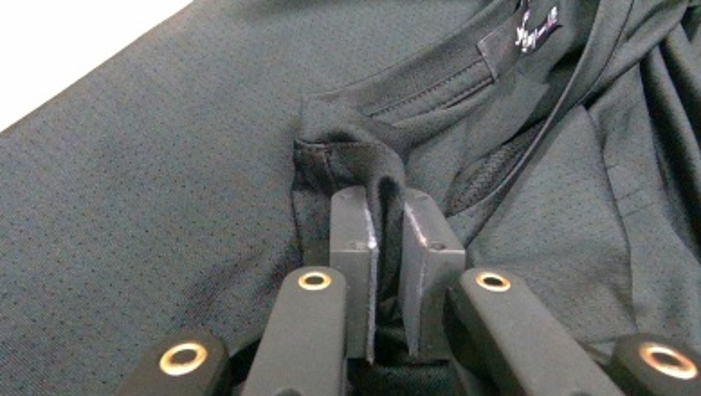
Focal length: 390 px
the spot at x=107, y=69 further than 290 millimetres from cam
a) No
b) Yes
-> a
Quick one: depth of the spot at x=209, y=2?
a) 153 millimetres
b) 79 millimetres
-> a
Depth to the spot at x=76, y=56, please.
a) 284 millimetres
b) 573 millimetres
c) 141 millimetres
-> c
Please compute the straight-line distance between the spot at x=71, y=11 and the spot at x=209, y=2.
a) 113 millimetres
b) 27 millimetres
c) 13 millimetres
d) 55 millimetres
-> d
